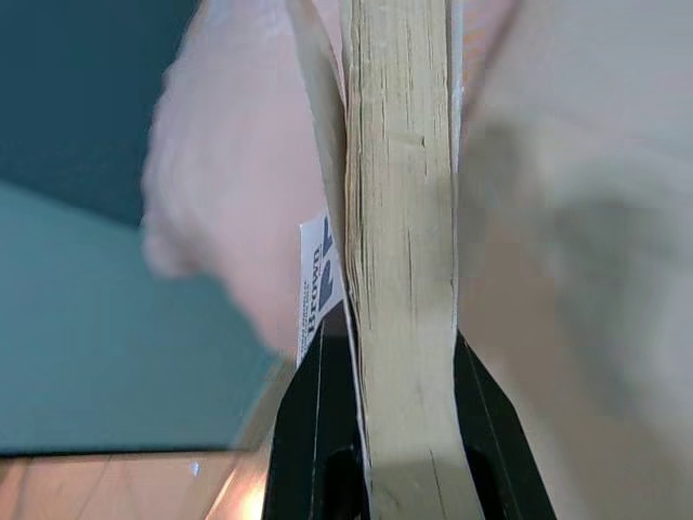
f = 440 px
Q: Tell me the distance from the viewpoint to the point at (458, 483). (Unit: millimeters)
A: Close to 63mm.
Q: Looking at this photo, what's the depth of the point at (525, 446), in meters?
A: 0.065m, roughly.
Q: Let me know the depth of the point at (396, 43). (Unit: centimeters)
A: Approximately 8.5cm.
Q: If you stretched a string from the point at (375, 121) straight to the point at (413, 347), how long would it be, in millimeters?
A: They're about 42mm apart.
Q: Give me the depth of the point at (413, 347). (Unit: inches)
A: Around 2.8in.
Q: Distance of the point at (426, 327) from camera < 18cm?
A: Yes.
